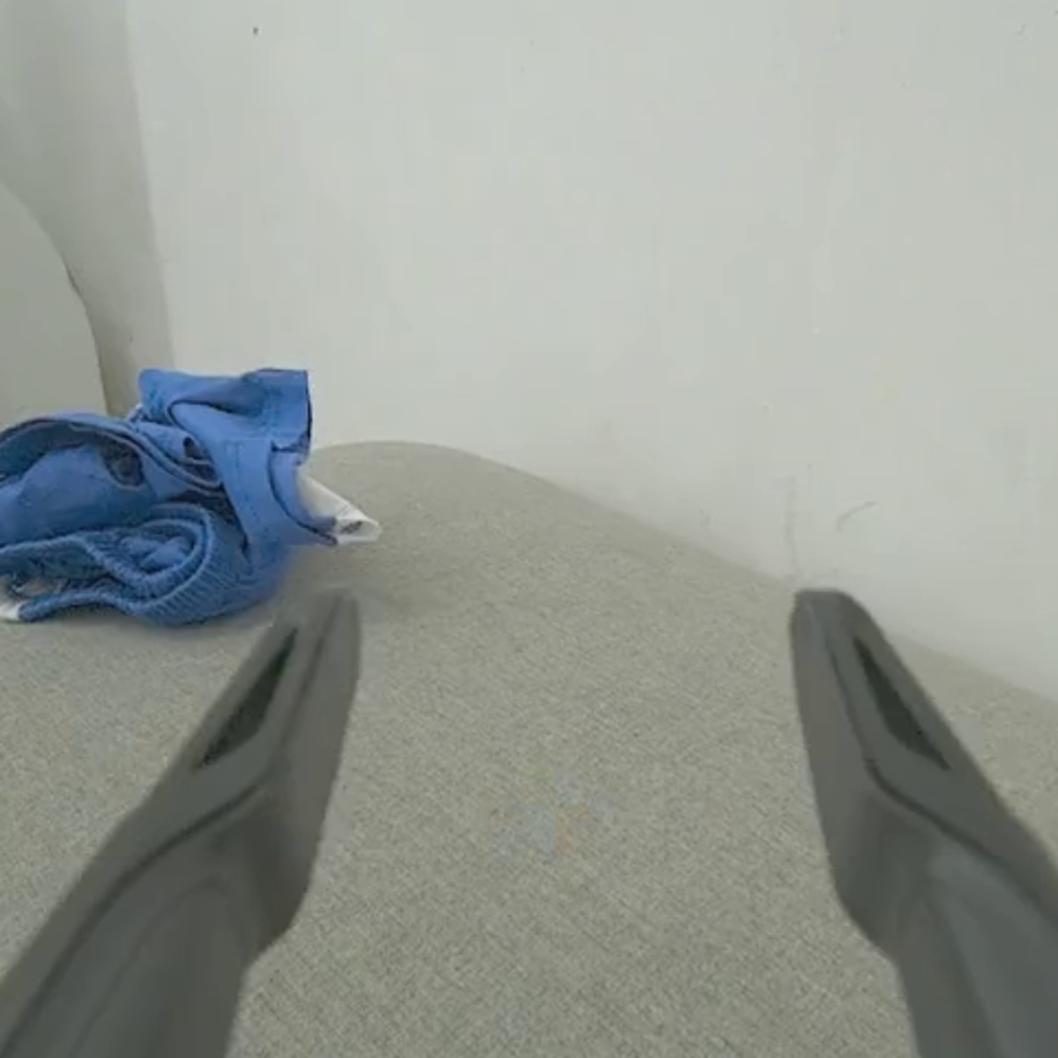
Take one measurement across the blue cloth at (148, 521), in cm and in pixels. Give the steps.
Real size: about 8.3 cm
Opposite edges: (130, 413), (166, 624)
Apparent size = sqrt((166 - 130)^2 + (624 - 413)^2) = 214 px
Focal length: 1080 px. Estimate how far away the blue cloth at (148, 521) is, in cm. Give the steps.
Depth = focal length * real size / apparent size = 1080 * 8.3 / 214 = 41.9 cm
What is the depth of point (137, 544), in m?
0.430
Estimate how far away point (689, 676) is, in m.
0.409
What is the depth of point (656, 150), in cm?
60.8
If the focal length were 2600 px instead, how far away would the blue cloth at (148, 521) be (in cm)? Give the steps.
Depth = focal length * real size / apparent size = 2600 * 8.3 / 214 = 100.8 cm
